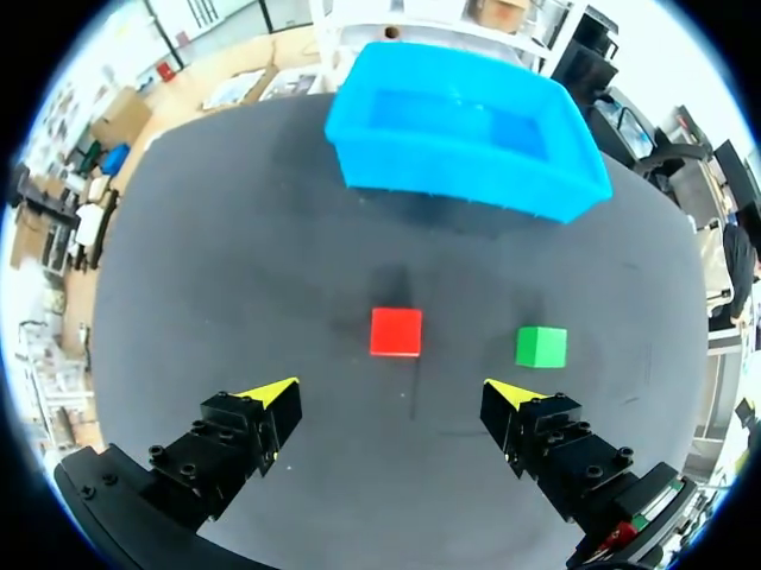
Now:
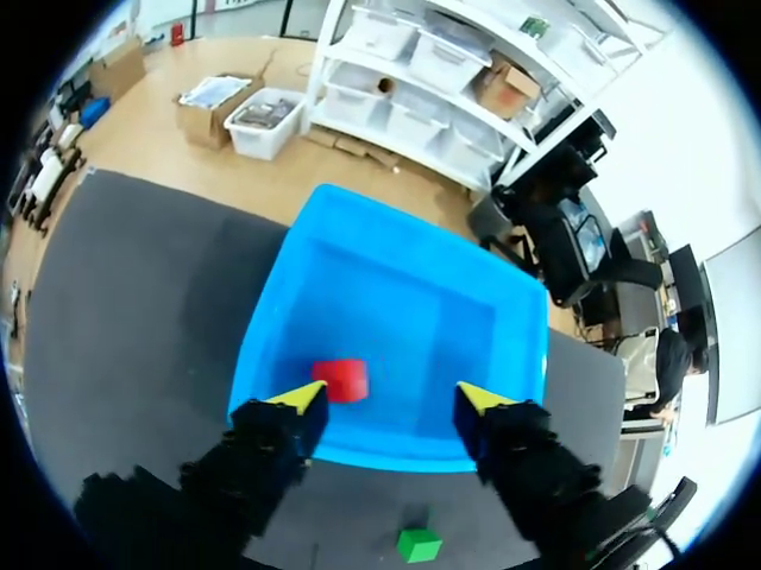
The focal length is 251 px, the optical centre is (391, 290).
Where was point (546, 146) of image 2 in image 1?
[559, 49]
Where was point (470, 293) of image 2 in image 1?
[509, 108]
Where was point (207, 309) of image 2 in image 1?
[297, 144]
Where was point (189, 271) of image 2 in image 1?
[277, 131]
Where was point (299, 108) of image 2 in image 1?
[320, 77]
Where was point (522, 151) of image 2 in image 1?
[540, 59]
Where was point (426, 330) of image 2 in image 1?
[482, 130]
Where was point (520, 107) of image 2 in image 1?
[519, 20]
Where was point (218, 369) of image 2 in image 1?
[310, 176]
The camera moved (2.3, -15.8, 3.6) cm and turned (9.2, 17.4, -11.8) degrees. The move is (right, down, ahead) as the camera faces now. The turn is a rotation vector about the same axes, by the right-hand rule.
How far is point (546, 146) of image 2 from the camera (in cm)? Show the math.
Same point in image 1: (559, 49)
Lens distortion: too large to triangulate
Depth ≈ 86.8 cm
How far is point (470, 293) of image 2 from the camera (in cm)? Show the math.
Same point in image 1: (509, 108)
Lens distortion: too large to triangulate
Depth ≈ 25.2 cm
